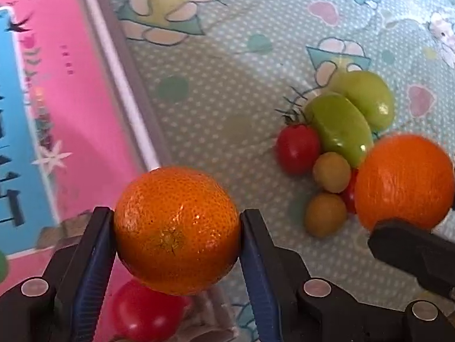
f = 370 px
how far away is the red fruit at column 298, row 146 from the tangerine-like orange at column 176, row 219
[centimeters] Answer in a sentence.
The Euclidean distance from the tangerine-like orange at column 176, row 219 to the red fruit at column 298, row 146 measures 13.0cm.
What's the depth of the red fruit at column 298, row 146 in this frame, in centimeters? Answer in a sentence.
From the viewpoint of this photo, the red fruit at column 298, row 146 is 21.0cm away.
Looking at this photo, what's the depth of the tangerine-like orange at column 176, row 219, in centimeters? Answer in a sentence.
Looking through the camera, the tangerine-like orange at column 176, row 219 is about 10.2cm away.
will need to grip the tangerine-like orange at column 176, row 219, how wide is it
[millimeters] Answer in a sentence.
To grasp the tangerine-like orange at column 176, row 219, the gripper must open about 38mm.
